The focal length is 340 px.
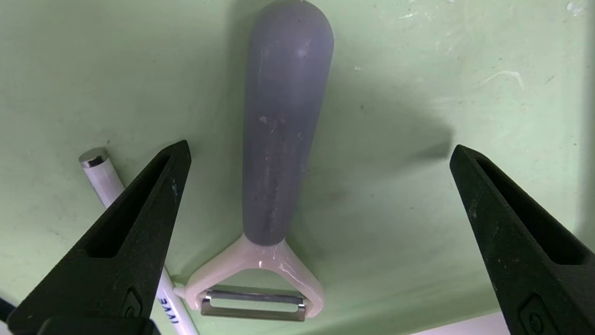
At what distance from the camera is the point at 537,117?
0.400 ft

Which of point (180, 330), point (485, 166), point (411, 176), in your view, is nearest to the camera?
point (485, 166)

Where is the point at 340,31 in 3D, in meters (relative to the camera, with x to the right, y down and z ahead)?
(0.013, -0.042, 0.105)

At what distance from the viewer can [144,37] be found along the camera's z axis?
10.4 centimetres

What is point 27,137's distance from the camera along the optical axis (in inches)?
4.75

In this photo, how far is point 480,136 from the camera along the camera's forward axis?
4.94 inches

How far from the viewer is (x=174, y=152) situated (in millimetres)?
111

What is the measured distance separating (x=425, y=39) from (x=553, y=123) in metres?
0.060

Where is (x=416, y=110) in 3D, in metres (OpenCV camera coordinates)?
(0.041, -0.020, 0.119)

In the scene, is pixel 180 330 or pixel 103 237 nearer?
pixel 103 237

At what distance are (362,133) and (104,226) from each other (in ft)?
0.284

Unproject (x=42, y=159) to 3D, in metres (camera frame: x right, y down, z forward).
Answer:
(-0.096, -0.003, 0.126)

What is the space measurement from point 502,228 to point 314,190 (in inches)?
2.67

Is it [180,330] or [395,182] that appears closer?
[395,182]

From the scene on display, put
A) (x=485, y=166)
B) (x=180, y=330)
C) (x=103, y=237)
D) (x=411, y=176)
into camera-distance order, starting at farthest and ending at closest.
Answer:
(x=180, y=330)
(x=411, y=176)
(x=485, y=166)
(x=103, y=237)

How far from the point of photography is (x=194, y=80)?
0.112 meters

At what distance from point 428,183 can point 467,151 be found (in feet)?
0.081

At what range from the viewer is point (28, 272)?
0.520 feet

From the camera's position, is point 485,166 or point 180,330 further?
point 180,330

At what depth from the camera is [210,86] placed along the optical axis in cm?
11.3

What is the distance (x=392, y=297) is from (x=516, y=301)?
0.100 meters

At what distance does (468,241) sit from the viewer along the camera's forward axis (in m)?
0.155

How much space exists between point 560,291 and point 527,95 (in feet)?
0.247
